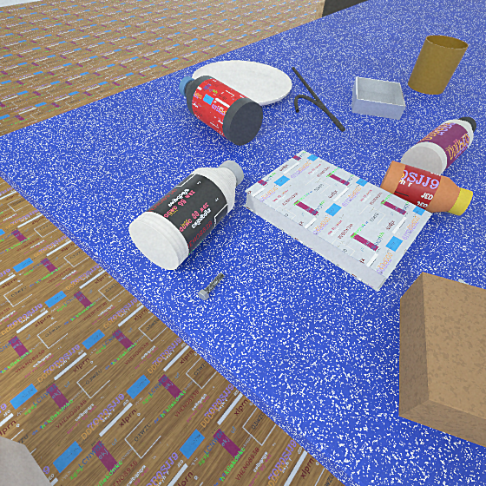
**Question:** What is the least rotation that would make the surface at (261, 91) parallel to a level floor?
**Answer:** 0°

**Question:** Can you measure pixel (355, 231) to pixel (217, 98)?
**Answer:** 0.258 meters

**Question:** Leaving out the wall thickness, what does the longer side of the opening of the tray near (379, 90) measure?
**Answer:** 0.090 meters

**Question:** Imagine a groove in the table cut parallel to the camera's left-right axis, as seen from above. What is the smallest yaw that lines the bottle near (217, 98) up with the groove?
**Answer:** 49°

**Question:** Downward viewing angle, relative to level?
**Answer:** 49°

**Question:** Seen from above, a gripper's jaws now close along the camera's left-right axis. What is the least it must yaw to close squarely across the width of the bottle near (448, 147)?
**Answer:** 42°

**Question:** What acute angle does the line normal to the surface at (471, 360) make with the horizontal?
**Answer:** 90°

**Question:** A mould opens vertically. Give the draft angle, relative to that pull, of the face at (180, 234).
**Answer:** 37°

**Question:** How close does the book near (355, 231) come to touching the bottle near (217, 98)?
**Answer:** 0.081 meters

